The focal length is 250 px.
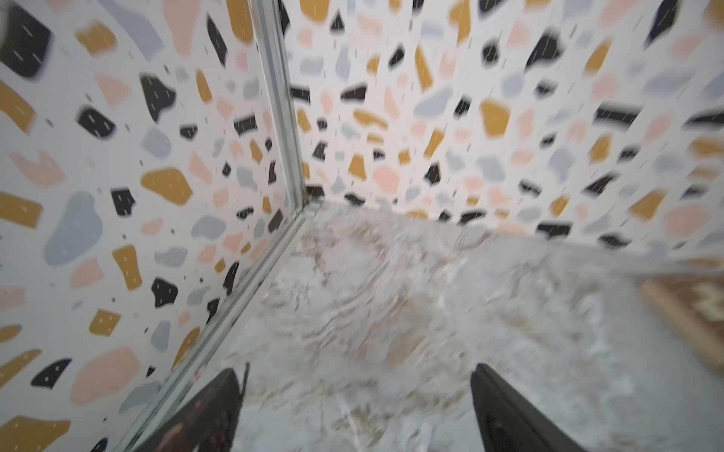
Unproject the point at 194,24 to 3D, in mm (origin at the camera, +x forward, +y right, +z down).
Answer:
(305, -196, -237)

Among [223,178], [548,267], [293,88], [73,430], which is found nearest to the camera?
[73,430]

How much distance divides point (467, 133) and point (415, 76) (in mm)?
124

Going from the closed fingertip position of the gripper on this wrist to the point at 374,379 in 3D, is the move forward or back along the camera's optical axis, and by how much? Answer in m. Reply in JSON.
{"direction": "forward", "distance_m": 0.202}

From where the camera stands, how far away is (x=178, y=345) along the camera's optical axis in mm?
353

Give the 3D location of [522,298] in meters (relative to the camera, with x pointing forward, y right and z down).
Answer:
(0.377, 0.243, 0.089)

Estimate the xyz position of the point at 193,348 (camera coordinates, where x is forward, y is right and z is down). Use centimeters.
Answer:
(36.7, -23.8, 15.3)

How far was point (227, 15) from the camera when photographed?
344mm

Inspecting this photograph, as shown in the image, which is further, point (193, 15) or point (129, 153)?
point (193, 15)

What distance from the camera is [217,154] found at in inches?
14.48

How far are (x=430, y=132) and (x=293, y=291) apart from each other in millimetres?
341

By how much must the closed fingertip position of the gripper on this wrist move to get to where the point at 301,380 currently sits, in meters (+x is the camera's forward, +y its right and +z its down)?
(0.201, -0.066, 0.109)

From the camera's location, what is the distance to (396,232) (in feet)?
1.581

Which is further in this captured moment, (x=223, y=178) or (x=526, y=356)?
(x=223, y=178)

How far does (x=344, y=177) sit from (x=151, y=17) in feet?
1.152

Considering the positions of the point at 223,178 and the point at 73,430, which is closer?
the point at 73,430

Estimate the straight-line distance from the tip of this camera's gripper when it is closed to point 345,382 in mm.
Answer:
228

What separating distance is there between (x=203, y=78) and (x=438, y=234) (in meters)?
0.427

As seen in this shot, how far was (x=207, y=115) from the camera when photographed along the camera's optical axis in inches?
13.53

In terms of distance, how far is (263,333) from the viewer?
1.110 feet

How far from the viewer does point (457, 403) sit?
28.0 cm

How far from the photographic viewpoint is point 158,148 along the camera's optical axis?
29.0 cm

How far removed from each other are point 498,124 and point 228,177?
0.438m

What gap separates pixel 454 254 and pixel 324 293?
0.231m

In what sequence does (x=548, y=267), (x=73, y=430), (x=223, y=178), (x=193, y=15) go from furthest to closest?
(x=548, y=267), (x=223, y=178), (x=193, y=15), (x=73, y=430)

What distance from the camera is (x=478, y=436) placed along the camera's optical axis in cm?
25.9

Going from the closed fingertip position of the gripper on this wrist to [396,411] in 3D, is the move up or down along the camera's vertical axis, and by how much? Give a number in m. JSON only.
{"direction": "down", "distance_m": 0.128}
